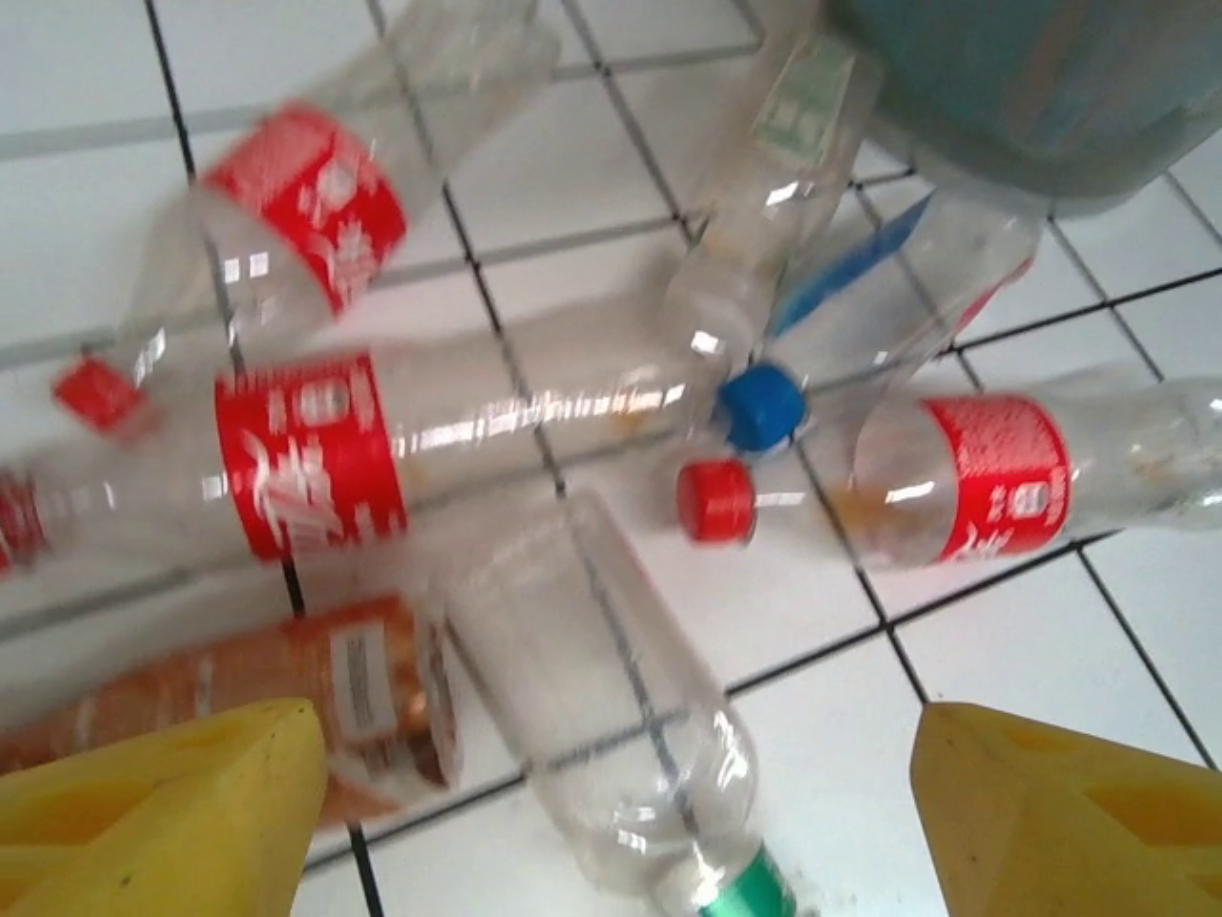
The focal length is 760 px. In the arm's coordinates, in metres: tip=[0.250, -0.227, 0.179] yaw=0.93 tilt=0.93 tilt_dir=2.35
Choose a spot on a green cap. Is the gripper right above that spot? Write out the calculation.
Green cap: pixel (751, 891)
Spot straight below the gripper: (520, 788)
Offset right in the image ≈ 0.062 m
Offset up in the image ≈ -0.026 m
Image right, in the arm's axes = (cos(yaw), sin(yaw)) = (cos(0.93), sin(0.93)) = (0.598, 0.802)
Image up, in the arm's axes = (-sin(yaw), cos(yaw)) = (-0.802, 0.598)
Move = offset right * image right + offset up * image up = 0.062 * (0.598, 0.802) + (-0.026) * (-0.802, 0.598) = (0.058, 0.034) m
Goal = tip + move = (0.250, -0.227) + (0.058, 0.034) = (0.308, -0.193) m
Length of the move = sqrt(0.058^2 + 0.034^2) = 0.067 m
Lined up (within 0.02 m)? 0.067 >= 0.02, so no
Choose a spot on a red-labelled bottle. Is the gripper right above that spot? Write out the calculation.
Red-labelled bottle: pixel (306, 469)
Spot straight below the gripper: (520, 788)
Offset right in the image ≈ -0.067 m
Offset up in the image ≈ 0.082 m
Image right, in the arm's axes = (cos(yaw), sin(yaw)) = (cos(0.93), sin(0.93)) = (0.598, 0.802)
Image up, in the arm's axes = (-sin(yaw), cos(yaw)) = (-0.802, 0.598)
Move = offset right * image right + offset up * image up = -0.067 * (0.598, 0.802) + 0.082 * (-0.802, 0.598) = (-0.106, -0.005) m
Goal = tip + move = (0.250, -0.227) + (-0.106, -0.005) = (0.144, -0.232) m
Length of the move = sqrt((-0.106)^2 + (-0.005)^2) = 0.106 m
Lined up (within 0.02 m)? 0.106 >= 0.02, so no
